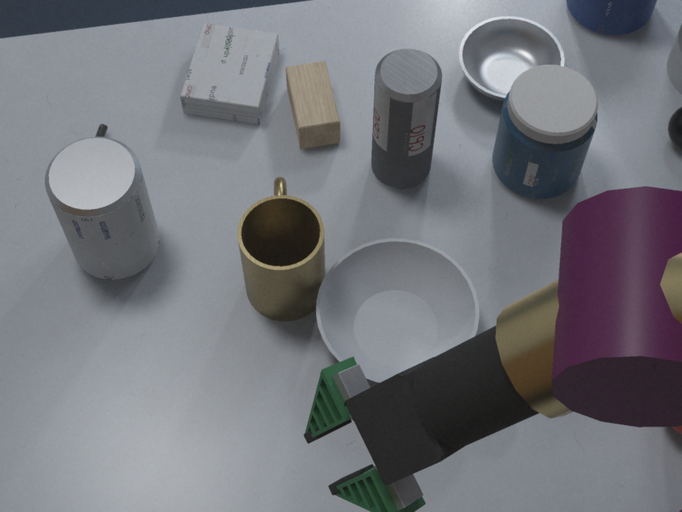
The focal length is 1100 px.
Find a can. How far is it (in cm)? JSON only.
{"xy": [103, 207], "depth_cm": 83.1}
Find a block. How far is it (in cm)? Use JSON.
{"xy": [312, 104], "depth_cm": 97.3}
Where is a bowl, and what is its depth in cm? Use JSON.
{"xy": [395, 306], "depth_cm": 90.9}
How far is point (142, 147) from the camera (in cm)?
99.1
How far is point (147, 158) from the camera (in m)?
0.98
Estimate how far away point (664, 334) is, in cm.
51.5
